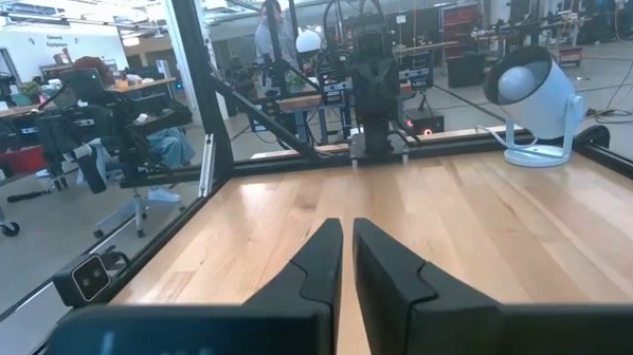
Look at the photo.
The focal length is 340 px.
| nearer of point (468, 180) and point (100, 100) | point (468, 180) |
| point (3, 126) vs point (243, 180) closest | point (243, 180) |
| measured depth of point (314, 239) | 0.087m |
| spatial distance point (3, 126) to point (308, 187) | 3.871m |
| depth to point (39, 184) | 3.742m |
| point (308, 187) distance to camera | 0.670m |
